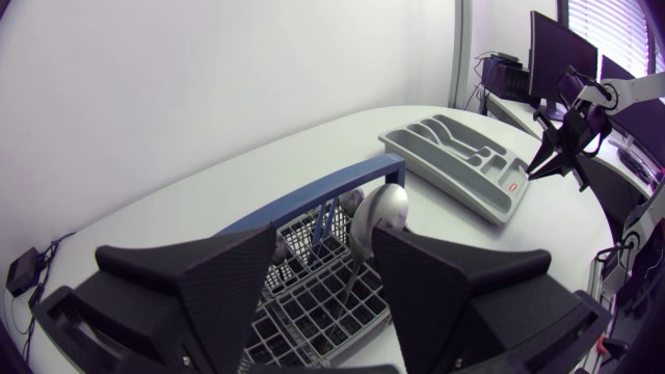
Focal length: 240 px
From where this photo was taken, how far away is the metal spoon at (379, 212)? -> About 6.6 in from the camera.
Estimate the distance between the camera and pixel (180, 86). -> Approximately 18.9 in.
In this picture, how far from the camera is pixel (137, 140)? -> 18.2 in.
Let me know the depth of pixel (241, 210). -> 18.0 in from the camera.
Tell me which of pixel (489, 47) and pixel (269, 241) is more distant from the lens. -> My answer is pixel (489, 47).
I'd like the distance from the camera to pixel (351, 246). -> Close to 7.0 in.
How far does the metal spoon at (379, 212) sit from pixel (269, 241)? -> Roughly 3.8 in in a straight line.
